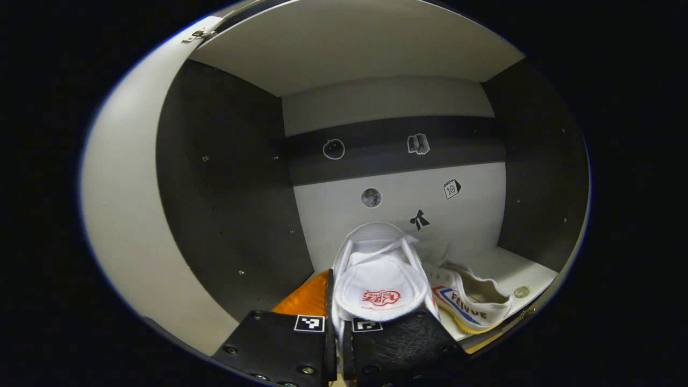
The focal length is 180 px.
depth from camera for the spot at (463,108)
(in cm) 24.7 cm.
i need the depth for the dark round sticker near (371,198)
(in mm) 312 mm.
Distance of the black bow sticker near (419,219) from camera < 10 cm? No.
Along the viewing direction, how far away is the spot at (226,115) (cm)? 16.1 cm.
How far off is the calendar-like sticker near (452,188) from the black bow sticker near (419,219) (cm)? 9.6 cm.
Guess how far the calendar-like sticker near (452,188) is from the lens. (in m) 0.285 m.
